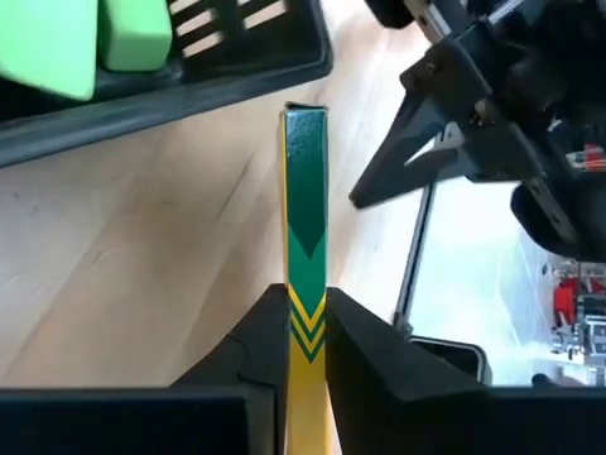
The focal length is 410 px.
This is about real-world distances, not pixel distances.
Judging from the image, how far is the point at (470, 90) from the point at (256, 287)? 12.5 cm
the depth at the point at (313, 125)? 8.7 cm
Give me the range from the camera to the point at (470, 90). 18.4 cm
